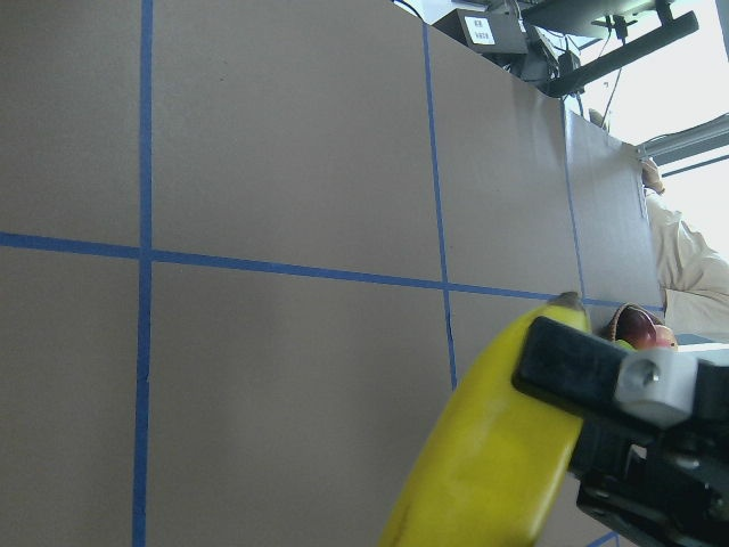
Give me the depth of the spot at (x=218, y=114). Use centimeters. 51
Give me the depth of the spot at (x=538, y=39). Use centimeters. 115
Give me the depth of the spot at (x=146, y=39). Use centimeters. 48
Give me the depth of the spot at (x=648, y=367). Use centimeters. 18
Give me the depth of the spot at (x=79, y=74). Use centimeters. 43
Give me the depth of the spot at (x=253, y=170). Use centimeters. 53
